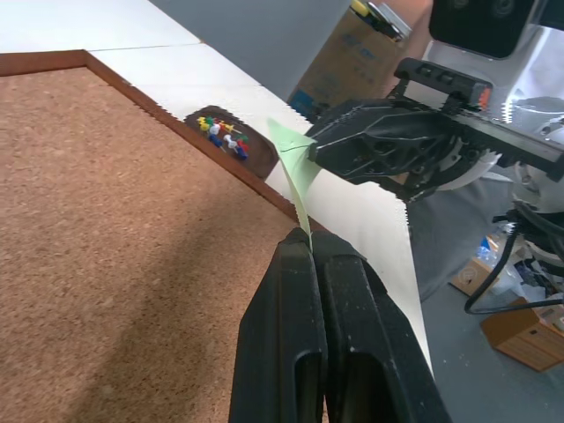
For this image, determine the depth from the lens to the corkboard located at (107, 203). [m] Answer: Roughly 0.183 m.
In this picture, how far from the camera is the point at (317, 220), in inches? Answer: 12.1 in.
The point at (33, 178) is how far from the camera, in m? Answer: The depth is 0.167 m.
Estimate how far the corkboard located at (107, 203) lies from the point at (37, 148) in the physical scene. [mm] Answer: I get 47 mm.
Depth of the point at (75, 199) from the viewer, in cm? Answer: 17.2 cm or so.
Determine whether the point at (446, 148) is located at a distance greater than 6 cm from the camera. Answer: yes
